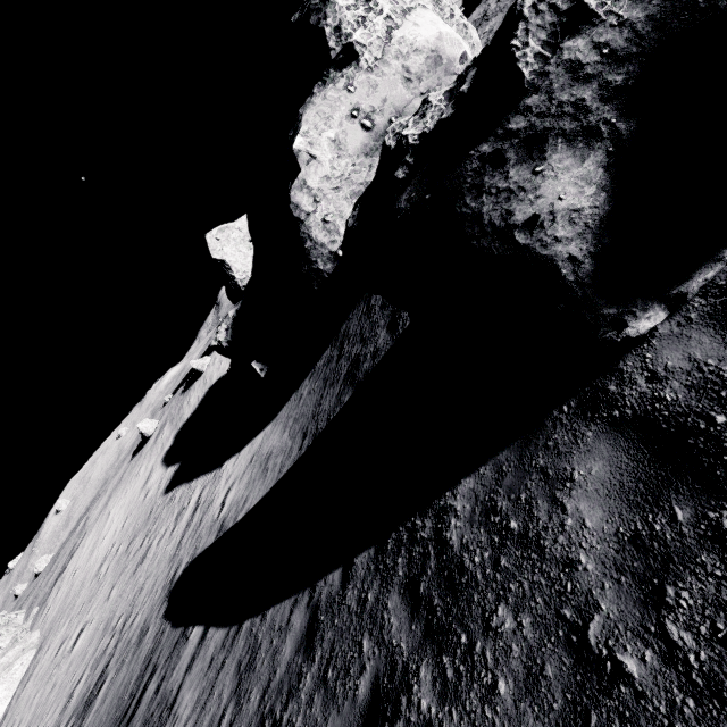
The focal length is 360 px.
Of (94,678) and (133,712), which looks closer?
(133,712)

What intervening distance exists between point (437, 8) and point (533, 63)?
16574 mm

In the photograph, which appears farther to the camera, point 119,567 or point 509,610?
point 119,567

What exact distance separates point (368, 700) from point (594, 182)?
5.68m

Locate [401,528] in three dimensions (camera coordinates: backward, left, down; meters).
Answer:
(-5.20, -0.54, 2.37)

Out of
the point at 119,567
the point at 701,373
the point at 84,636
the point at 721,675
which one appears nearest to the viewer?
the point at 721,675

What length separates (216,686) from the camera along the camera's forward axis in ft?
26.3

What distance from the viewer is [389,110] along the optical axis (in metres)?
14.0

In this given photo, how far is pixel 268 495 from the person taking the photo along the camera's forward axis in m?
13.2

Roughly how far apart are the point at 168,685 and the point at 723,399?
1456 cm

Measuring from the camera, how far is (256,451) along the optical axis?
18.7 metres

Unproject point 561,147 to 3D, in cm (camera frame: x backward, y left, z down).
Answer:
(-335, -182, -199)

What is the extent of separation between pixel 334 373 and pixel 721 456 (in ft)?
39.4

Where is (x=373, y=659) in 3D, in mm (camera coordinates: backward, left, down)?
(-4281, -114, 3485)

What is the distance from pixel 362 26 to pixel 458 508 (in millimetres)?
16691

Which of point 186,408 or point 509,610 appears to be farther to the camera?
point 186,408

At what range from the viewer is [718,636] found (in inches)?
77.7

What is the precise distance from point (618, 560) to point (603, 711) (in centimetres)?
88

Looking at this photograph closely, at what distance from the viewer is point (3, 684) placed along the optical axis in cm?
2561

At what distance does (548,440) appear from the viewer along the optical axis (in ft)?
12.0

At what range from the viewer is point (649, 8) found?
9.60 ft

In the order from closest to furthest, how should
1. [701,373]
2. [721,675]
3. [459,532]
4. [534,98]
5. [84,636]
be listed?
[721,675] → [701,373] → [534,98] → [459,532] → [84,636]

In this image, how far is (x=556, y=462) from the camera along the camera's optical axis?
343 cm
